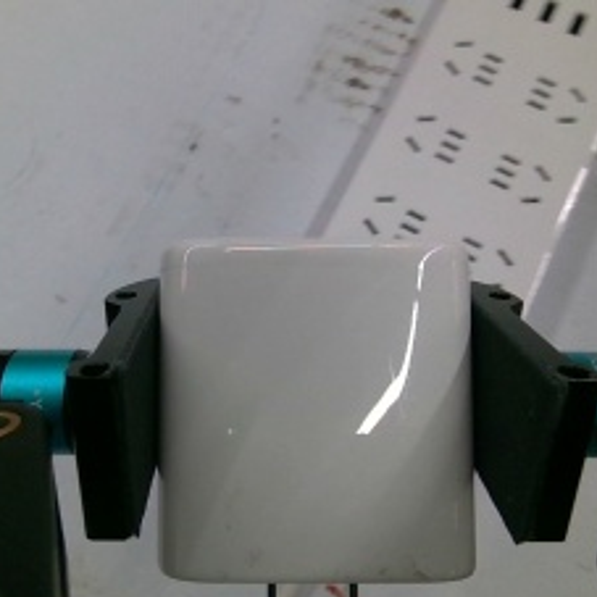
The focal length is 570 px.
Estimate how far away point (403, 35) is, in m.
0.285
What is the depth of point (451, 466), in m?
0.089
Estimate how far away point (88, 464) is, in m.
0.078
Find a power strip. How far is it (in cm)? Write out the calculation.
Location: (498, 119)
Edge pixels: (402, 82), (588, 162)
Size in pixels = √((588 − 402)² + (162 − 82)²) = 202 px
Real size ≈ 8.5 cm
Distance = focal length × real size ÷ size in pixels = 570 × 8.5 ÷ 202 = 24.0 cm
